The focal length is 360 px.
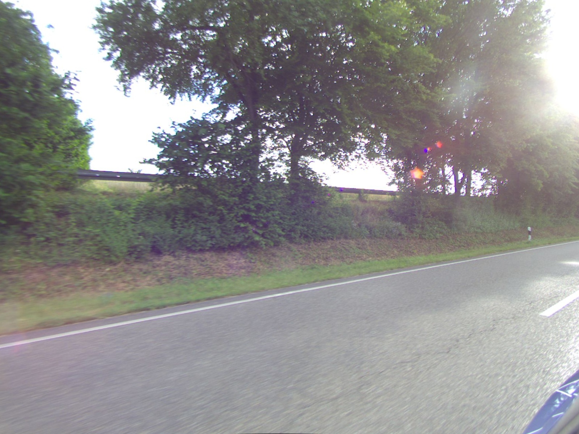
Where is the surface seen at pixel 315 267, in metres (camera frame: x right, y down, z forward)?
(0.80, 1.53, 11.45)

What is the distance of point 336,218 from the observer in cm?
1639

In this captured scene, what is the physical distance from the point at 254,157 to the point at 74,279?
628 centimetres

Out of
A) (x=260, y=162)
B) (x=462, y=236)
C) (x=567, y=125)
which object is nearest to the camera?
(x=260, y=162)

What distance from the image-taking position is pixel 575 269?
10237mm

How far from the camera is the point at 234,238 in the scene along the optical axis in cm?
1130

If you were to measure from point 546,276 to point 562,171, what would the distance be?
30.8 metres

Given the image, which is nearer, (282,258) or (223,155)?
(223,155)

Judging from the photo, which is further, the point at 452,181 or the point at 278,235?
the point at 452,181

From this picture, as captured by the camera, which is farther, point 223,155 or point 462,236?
point 462,236

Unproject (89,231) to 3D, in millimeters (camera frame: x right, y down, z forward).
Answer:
(-5211, 359, 9193)

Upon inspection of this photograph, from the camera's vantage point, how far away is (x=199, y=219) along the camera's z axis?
1120 cm

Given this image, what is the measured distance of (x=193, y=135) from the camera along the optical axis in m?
10.7

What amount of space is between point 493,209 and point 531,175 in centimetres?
526

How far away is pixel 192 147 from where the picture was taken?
11.4 metres

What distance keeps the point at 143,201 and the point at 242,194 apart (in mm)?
3190

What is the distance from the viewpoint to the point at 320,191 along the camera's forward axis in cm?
1546

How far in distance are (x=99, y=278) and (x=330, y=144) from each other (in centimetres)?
917

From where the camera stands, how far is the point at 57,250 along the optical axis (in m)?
8.39

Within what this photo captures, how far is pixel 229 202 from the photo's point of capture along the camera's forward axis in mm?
11592

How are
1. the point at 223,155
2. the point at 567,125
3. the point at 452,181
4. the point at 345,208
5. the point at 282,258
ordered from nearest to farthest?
1. the point at 223,155
2. the point at 282,258
3. the point at 345,208
4. the point at 452,181
5. the point at 567,125

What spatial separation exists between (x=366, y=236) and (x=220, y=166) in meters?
7.81

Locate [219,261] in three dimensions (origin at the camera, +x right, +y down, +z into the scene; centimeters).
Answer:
(-207, 125, 1054)
